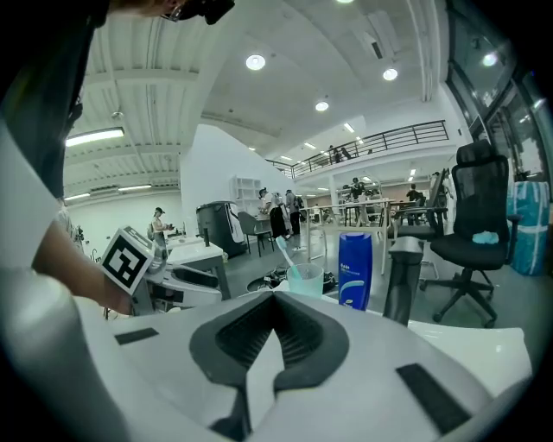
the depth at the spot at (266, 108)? around 4.41 metres
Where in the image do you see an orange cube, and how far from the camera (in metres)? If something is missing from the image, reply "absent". absent
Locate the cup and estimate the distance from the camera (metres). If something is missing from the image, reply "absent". (308, 280), 0.23 metres
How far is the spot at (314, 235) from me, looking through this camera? around 3.45 metres
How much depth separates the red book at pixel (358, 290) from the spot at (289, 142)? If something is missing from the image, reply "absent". absent
